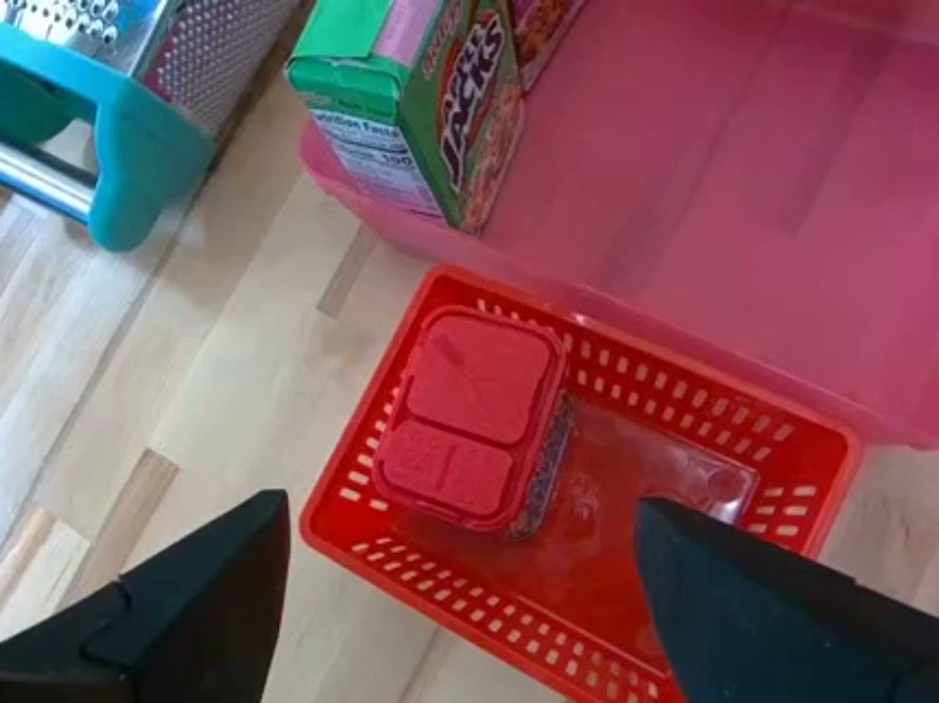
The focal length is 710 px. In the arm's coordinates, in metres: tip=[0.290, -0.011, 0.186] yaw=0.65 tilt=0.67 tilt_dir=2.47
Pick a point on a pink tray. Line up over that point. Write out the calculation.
Pink tray: pixel (852, 219)
Where the gripper would land: (516, 579)
Offset right in the picture ~ 0.140 m
Offset up in the picture ~ 0.136 m
Picture right, in the arm's axes = (cos(yaw), sin(yaw)) = (cos(0.65), sin(0.65)) = (0.796, 0.605)
Picture up, in the arm's axes = (-sin(yaw), cos(yaw)) = (-0.605, 0.796)
Move = offset right * picture right + offset up * picture up = 0.140 * (0.796, 0.605) + 0.136 * (-0.605, 0.796) = (0.029, 0.193) m
Goal = tip + move = (0.290, -0.011) + (0.029, 0.193) = (0.319, 0.182) m
Distance to move = sqrt(0.029**2 + 0.193**2) = 0.195 m
Lined up already (within 0.02 m)? 0.195 >= 0.02, so no
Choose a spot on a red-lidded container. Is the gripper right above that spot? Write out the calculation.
Red-lidded container: pixel (464, 422)
Where the gripper would land: (516, 579)
Offset right in the picture ~ -0.010 m
Offset up in the picture ~ 0.043 m
Picture right, in the arm's axes = (cos(yaw), sin(yaw)) = (cos(0.65), sin(0.65)) = (0.796, 0.605)
Picture up, in the arm's axes = (-sin(yaw), cos(yaw)) = (-0.605, 0.796)
Move = offset right * picture right + offset up * picture up = -0.010 * (0.796, 0.605) + 0.043 * (-0.605, 0.796) = (-0.034, 0.028) m
Goal = tip + move = (0.290, -0.011) + (-0.034, 0.028) = (0.256, 0.017) m
Distance to move = sqrt((-0.034)**2 + 0.028**2) = 0.044 m
Lined up (within 0.02 m)? 0.044 >= 0.02, so no
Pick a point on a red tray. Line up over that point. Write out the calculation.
Red tray: pixel (612, 549)
Where the gripper would land: (516, 579)
Offset right in the picture ~ 0.037 m
Offset up in the picture ~ 0.011 m
Picture right, in the arm's axes = (cos(yaw), sin(yaw)) = (cos(0.65), sin(0.65)) = (0.796, 0.605)
Picture up, in the arm's axes = (-sin(yaw), cos(yaw)) = (-0.605, 0.796)
Move = offset right * picture right + offset up * picture up = 0.037 * (0.796, 0.605) + 0.011 * (-0.605, 0.796) = (0.023, 0.031) m
Goal = tip + move = (0.290, -0.011) + (0.023, 0.031) = (0.313, 0.020) m
Distance to move = sqrt(0.023**2 + 0.031**2) = 0.039 m
Lined up already (within 0.02 m)? 0.039 >= 0.02, so no
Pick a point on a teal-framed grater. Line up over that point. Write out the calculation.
Teal-framed grater: pixel (112, 90)
Where the gripper would land: (516, 579)
Offset right in the picture ~ -0.154 m
Offset up in the picture ~ 0.196 m
Picture right, in the arm's axes = (cos(yaw), sin(yaw)) = (cos(0.65), sin(0.65)) = (0.796, 0.605)
Picture up, in the arm's axes = (-sin(yaw), cos(yaw)) = (-0.605, 0.796)
Move = offset right * picture right + offset up * picture up = -0.154 * (0.796, 0.605) + 0.196 * (-0.605, 0.796) = (-0.241, 0.063) m
Goal = tip + move = (0.290, -0.011) + (-0.241, 0.063) = (0.049, 0.052) m
Distance to move = sqrt((-0.241)**2 + 0.063**2) = 0.249 m
Lined up already (within 0.02 m)? 0.249 >= 0.02, so no
